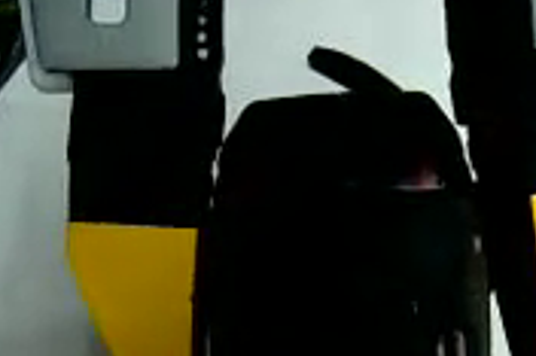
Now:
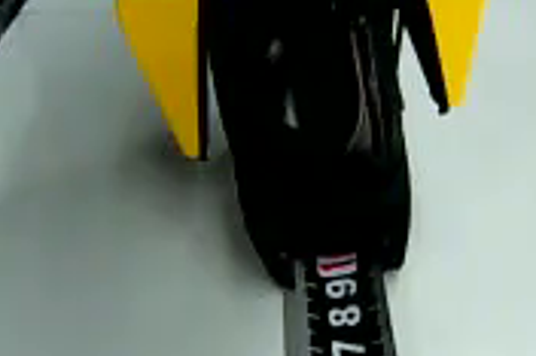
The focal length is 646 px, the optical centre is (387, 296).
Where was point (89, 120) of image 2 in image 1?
[53, 283]
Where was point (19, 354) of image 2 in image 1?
out of view
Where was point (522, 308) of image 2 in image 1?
out of view
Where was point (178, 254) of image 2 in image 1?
out of view
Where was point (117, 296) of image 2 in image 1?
out of view
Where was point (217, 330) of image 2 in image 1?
out of view
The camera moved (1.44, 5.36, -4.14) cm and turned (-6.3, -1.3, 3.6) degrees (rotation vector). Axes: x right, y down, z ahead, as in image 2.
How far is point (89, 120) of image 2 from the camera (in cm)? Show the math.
Match in image 1: (53, 283)
Lens distortion: too large to triangulate
Depth ≈ 23.9 cm
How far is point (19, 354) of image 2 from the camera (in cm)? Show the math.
Match in image 1: out of view, so can't triangulate
Depth ≈ 17.0 cm
